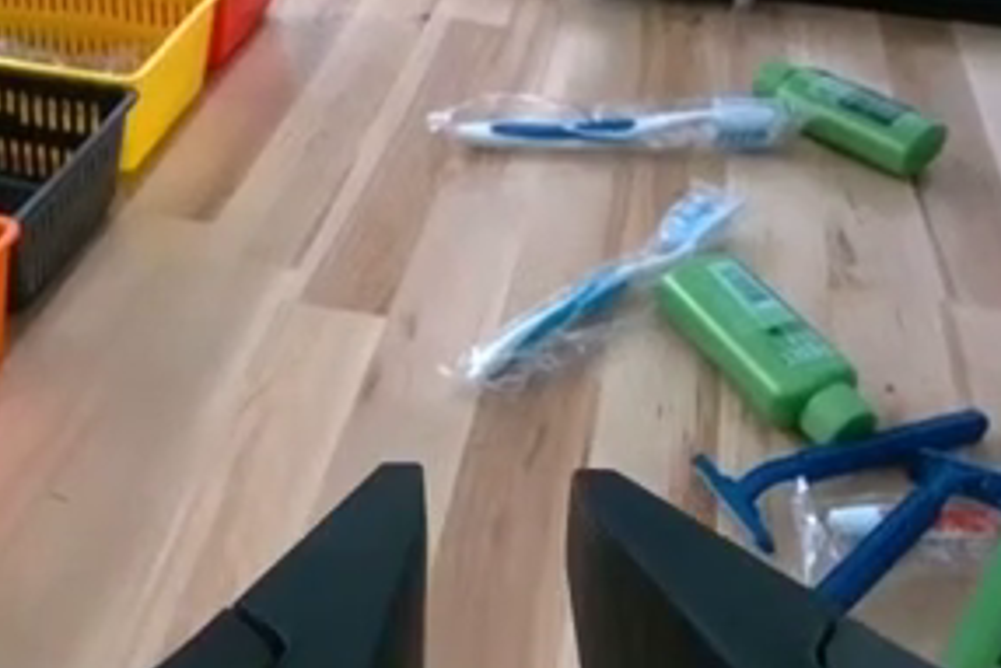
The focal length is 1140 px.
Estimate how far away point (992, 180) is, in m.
0.555
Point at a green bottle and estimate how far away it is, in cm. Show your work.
Position in the image: (789, 368)
Edge pixels: (734, 387), (800, 320)
Size in the image = sqrt((800 - 734)**2 + (387 - 320)**2) = 94 px
Real size ~ 3.6 cm
Distance = focal length * real size / size in the image = 1140 * 3.6 / 94 = 43.7 cm
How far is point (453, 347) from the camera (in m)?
0.449
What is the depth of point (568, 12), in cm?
69.9
